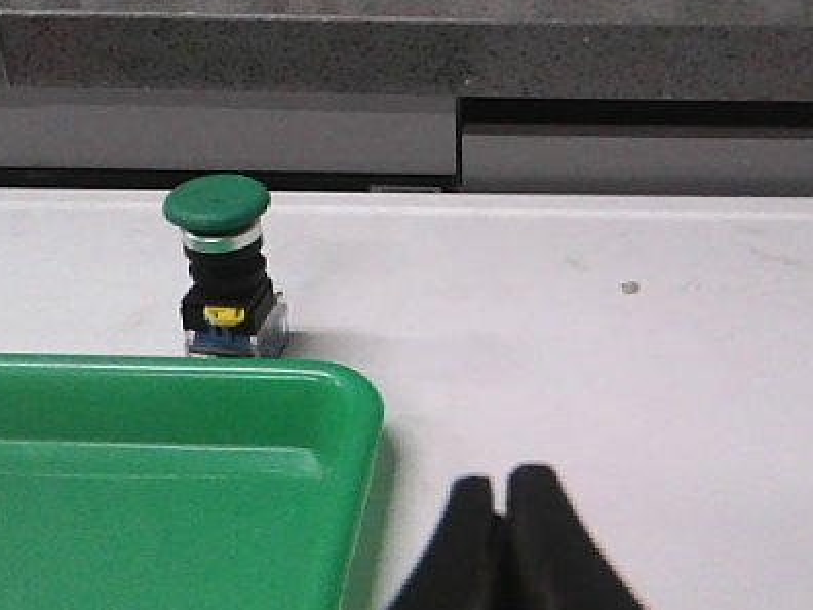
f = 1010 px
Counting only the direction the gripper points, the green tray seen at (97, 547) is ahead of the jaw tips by 178 millimeters.
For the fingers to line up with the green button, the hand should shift 109 millimeters to the left.
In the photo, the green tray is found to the left of the gripper.
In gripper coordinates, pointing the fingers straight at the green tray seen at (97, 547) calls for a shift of 133 millimeters to the left and 128 millimeters down.
